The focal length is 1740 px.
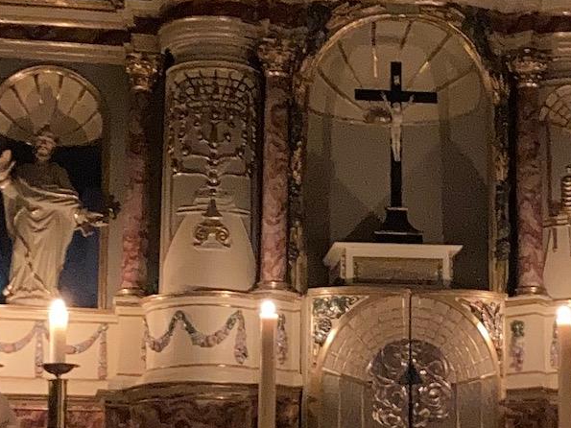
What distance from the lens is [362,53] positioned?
7.59 metres

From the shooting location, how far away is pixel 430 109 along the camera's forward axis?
7.66m

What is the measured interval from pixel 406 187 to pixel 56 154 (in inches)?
59.8

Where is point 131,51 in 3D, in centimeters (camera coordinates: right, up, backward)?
(-65, 69, -745)

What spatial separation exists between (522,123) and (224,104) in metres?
1.26

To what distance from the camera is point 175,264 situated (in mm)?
6986

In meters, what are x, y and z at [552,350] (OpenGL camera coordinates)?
(1.07, -0.55, -6.92)

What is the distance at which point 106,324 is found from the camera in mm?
7193

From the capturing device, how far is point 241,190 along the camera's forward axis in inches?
279

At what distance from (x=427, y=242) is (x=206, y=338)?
3.50ft

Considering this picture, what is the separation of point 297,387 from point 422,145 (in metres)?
1.37

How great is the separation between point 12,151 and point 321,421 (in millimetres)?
1810

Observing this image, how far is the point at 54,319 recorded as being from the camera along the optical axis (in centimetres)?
661

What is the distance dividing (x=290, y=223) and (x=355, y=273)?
0.34 meters

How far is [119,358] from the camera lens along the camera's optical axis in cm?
709

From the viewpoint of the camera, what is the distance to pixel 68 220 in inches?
283

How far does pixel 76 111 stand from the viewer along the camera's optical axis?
7616 mm

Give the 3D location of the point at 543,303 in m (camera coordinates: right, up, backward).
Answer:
(1.04, -0.36, -6.96)
